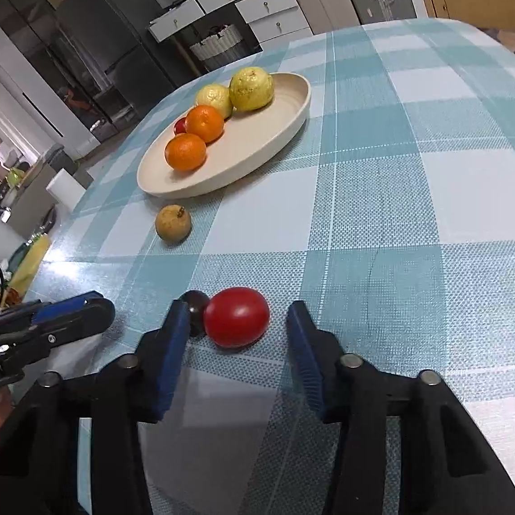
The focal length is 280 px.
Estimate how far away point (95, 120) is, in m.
2.36
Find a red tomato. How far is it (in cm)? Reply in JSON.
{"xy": [236, 323], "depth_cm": 11.6}
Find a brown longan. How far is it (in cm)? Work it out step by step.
Position in the image: (173, 224)
Edge pixels: (159, 210), (186, 237)
Apparent size = sqrt((186 - 159)**2 + (237 - 210)**2) = 38 px
Real size ~ 2.8 cm
Distance from the camera = focal length * real size / apparent size = 280 * 2.8 / 38 = 20.6 cm
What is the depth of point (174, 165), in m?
0.24
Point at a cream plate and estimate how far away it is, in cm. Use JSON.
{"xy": [296, 119], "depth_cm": 18.3}
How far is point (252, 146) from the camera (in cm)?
23.1
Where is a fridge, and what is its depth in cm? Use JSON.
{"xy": [107, 43], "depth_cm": 144.1}
